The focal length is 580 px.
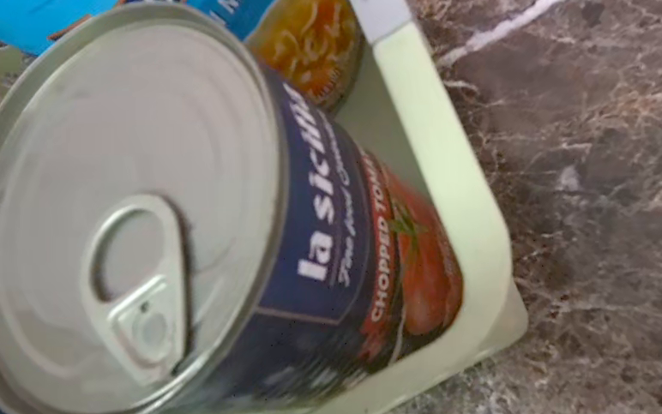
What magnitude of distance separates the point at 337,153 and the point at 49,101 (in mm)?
59

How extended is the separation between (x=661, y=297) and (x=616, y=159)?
4.4 centimetres

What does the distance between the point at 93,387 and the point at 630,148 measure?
0.16m

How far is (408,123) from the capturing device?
11.7 cm

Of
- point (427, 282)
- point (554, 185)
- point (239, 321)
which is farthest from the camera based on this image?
point (554, 185)

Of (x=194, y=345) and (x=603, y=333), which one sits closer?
(x=194, y=345)

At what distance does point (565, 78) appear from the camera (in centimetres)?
18.8

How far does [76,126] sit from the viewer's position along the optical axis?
12.8 cm

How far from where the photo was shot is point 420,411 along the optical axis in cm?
18.8

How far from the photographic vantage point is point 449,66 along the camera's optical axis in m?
0.21

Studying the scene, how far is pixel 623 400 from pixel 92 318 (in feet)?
0.46

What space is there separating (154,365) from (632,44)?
0.17 metres

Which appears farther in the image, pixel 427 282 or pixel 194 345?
pixel 427 282

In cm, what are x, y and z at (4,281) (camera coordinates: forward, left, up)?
(12.7, 6.0, -1.4)

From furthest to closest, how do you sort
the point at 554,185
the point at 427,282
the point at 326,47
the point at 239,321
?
the point at 326,47, the point at 554,185, the point at 427,282, the point at 239,321

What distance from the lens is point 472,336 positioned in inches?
3.98

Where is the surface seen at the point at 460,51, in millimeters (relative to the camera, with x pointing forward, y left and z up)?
(211, -50, 54)

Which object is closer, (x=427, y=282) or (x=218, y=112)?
(x=218, y=112)

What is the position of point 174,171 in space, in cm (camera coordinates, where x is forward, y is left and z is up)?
(11.4, 2.7, 0.6)

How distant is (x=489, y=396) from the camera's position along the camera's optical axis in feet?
0.58

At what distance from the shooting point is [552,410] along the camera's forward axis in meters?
0.17

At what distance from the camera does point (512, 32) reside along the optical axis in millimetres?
202
